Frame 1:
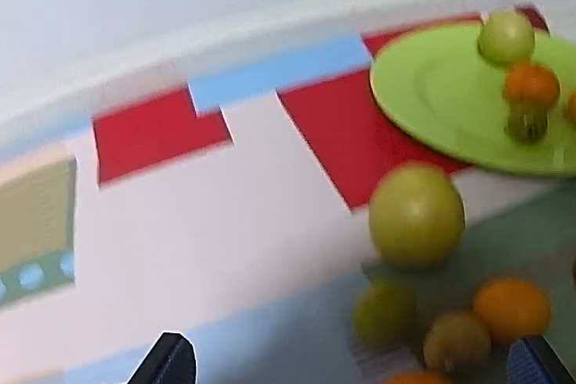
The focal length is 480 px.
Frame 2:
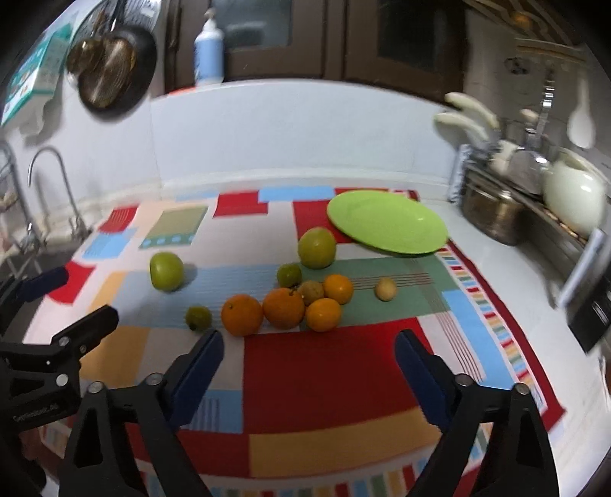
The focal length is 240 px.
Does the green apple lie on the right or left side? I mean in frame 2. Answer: Left.
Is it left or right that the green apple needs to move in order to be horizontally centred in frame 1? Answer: Left.
